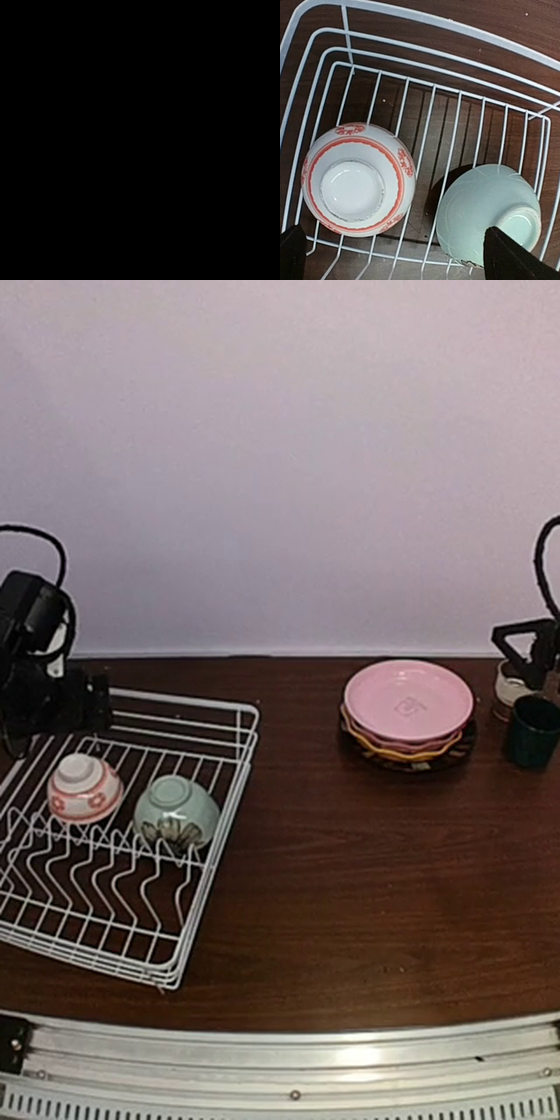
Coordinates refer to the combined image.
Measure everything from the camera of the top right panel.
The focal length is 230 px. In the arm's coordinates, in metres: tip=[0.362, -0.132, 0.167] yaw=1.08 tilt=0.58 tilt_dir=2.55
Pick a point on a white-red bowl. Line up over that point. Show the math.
White-red bowl: pixel (358, 180)
Where the gripper would land: (387, 206)
Gap right in the image ≈ -0.022 m
Gap up in the image ≈ 0.022 m
Image right, in the arm's axes = (cos(yaw), sin(yaw)) = (cos(1.08), sin(1.08)) = (0.471, 0.882)
Image up, in the arm's axes = (-sin(yaw), cos(yaw)) = (-0.882, 0.471)
Move = gap right × image right + gap up × image up = -0.022 × (0.471, 0.882) + 0.022 × (-0.882, 0.471) = (-0.030, -0.009) m
Target = tip + move = (0.362, -0.132) + (-0.030, -0.009) = (0.332, -0.141) m
Length of the move = √((-0.030)² + (-0.009)²) = 0.031 m
Lined up before the move (within 0.02 m)? 0.031 ≥ 0.02, so no
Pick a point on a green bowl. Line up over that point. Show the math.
Green bowl: pixel (488, 213)
Where the gripper would land: (387, 206)
Gap right in the image ≈ 0.086 m
Gap up in the image ≈ -0.011 m
Image right, in the arm's axes = (cos(yaw), sin(yaw)) = (cos(1.08), sin(1.08)) = (0.471, 0.882)
Image up, in the arm's axes = (-sin(yaw), cos(yaw)) = (-0.882, 0.471)
Move = gap right × image right + gap up × image up = 0.086 × (0.471, 0.882) + (-0.011) × (-0.882, 0.471) = (0.050, 0.071) m
Target = tip + move = (0.362, -0.132) + (0.050, 0.071) = (0.412, -0.061) m
Length of the move = √(0.050² + 0.071²) = 0.087 m
Lined up before the move (within 0.02 m)? 0.087 ≥ 0.02, so no
